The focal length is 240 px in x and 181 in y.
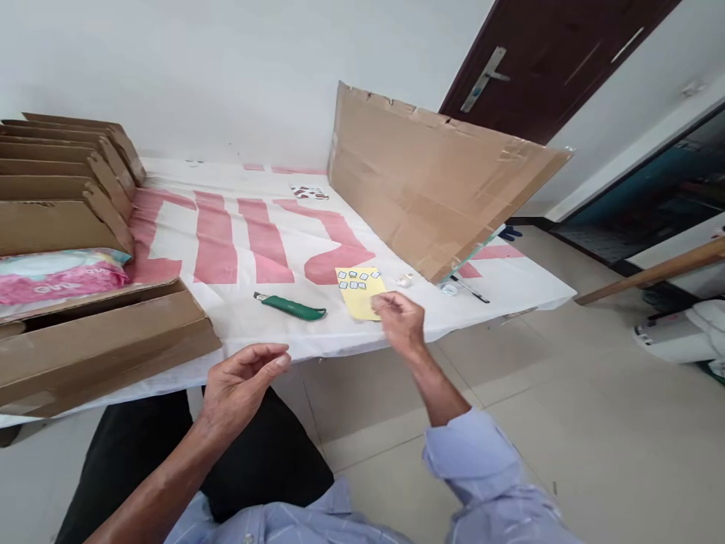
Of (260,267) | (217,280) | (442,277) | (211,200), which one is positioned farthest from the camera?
(211,200)

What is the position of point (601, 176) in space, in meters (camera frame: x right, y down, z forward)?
(1.928, -1.027, 2.107)

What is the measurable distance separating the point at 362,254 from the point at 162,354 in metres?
0.52

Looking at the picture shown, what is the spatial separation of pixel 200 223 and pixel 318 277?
414mm

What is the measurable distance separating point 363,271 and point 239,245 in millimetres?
339

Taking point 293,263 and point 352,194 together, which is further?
point 352,194

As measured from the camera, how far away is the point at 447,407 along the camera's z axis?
333 millimetres

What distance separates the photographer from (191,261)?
52.7cm

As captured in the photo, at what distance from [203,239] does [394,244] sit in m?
0.53

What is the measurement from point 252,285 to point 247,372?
0.917 feet

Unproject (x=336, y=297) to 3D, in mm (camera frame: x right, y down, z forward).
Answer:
(-62, 76, 542)

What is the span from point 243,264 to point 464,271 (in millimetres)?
632

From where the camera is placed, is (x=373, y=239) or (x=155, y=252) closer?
(x=155, y=252)

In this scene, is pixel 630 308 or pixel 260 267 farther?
pixel 630 308

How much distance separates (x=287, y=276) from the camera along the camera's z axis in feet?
1.84

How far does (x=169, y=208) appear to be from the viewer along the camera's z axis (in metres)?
0.65

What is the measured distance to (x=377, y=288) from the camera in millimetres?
607

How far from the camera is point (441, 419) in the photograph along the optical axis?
339 mm

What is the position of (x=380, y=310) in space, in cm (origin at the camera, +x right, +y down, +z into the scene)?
(2.7, 7.8, 37.1)

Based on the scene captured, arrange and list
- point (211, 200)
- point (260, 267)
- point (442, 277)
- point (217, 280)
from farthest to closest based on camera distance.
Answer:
1. point (211, 200)
2. point (442, 277)
3. point (260, 267)
4. point (217, 280)

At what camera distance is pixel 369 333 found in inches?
19.48

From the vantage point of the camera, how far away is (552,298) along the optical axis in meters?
0.78

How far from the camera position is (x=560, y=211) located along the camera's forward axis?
237.2cm
